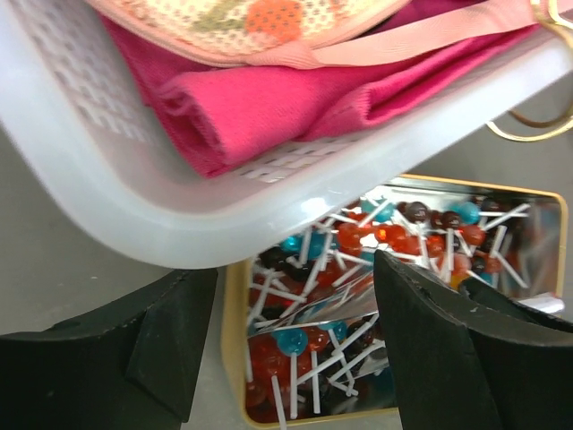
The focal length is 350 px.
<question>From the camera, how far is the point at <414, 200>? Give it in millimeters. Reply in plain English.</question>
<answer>Maybe 210 mm.</answer>
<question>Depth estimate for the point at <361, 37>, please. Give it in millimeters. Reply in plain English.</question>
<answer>Depth: 144 mm.</answer>
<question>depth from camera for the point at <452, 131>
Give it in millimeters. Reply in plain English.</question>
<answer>I'd say 117 mm.</answer>
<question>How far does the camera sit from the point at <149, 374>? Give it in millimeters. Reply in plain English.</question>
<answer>It's 83 mm away.</answer>
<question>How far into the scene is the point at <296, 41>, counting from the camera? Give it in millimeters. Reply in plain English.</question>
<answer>Roughly 127 mm.</answer>
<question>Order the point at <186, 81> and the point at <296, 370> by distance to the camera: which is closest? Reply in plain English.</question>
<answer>Pretty sure it's the point at <186, 81>.</answer>
